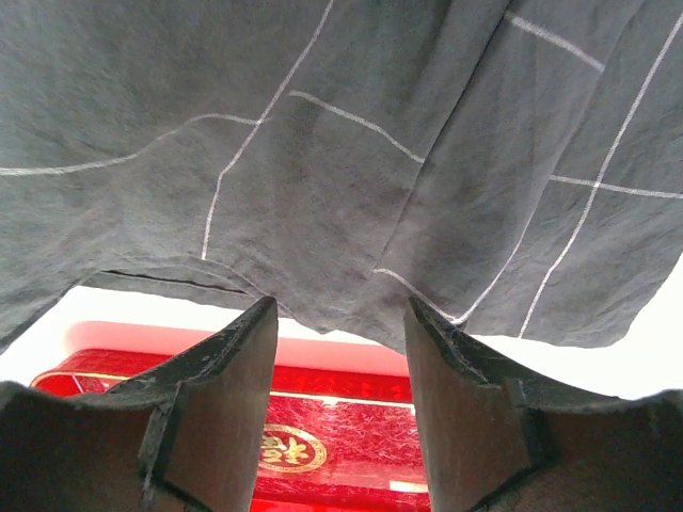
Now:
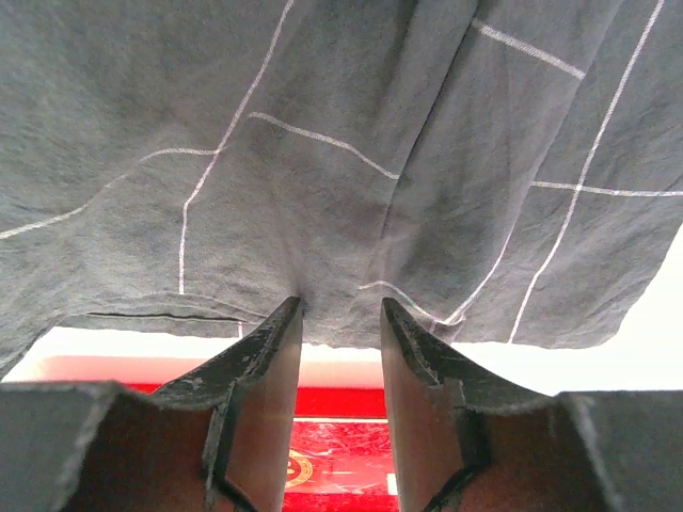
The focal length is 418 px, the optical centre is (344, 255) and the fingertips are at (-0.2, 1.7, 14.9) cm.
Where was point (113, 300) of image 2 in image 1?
[141, 258]
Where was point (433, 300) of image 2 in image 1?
[451, 294]
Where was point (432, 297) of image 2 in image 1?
[450, 290]
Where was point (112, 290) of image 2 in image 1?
[142, 248]
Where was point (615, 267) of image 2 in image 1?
[628, 267]
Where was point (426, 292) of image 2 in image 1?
[444, 286]
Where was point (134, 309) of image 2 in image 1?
[160, 271]
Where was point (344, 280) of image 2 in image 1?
[359, 260]
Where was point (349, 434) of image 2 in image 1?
[367, 420]
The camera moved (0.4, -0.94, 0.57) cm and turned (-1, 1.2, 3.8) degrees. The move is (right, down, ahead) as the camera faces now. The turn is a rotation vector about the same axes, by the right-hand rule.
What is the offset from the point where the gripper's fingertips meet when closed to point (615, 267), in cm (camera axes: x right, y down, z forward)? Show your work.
Match in image 1: (628, 267)
Lens distortion: small
Without the rotation = (628, 267) rotated by (1, -1.2, -3.8) degrees = (615, 241)
Parallax in y = 241 - 267 = -26 px
Pixels from centre = 241 - 255 = -14 px
Depth = (focal length × move down - pixels from centre × move ahead) / parallax = (418 × (-0.94) - (-14) × 0.57) / (-26) = (-392.92 - (-7.98)) / (-26) = -384.94 / (-26) = 14.8 cm
Right of the camera = (x - centre x) × depth / focal length = (615 - 344) × 14.8 / 418 = 9.6 cm
Down from the camera = (y - centre y) × depth / focal length = (267 - 255) × 14.8 / 418 = 0.4 cm
From the fingertips = (right, down, depth) - fingertips = (9.6, 0.4, 14.8) - (-0.2, 1.7, 14.9) = (9.8, -1.3, -0.1) cm
Between the fingers? no
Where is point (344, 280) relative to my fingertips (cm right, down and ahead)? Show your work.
Match in image 1: (359, 260)
Lens distortion: small
Without the rotation = (359, 260) rotated by (1, -1.2, -3.8) degrees = (350, 252)
Parallax in y = 252 - 280 = -28 px
Pixels from centre = 252 - 255 = -3 px
Depth = (focal length × move down - pixels from centre × move ahead) / parallax = (418 × (-0.94) - (-3) × 0.57) / (-28) = (-392.92 - (-1.71)) / (-28) = -391.21 / (-28) = 14.0 cm
Right of the camera = (x - centre x) × depth / focal length = (344 - 344) × 14.0 / 418 = 0.0 cm
Down from the camera = (y - centre y) × depth / focal length = (280 - 255) × 14.0 / 418 = 0.8 cm
From the fingertips = (right, down, depth) - fingertips = (0.0, 0.8, 14.0) - (-0.2, 1.7, 14.9) = (0.2, -0.9, -0.9) cm
Between the fingers? maybe
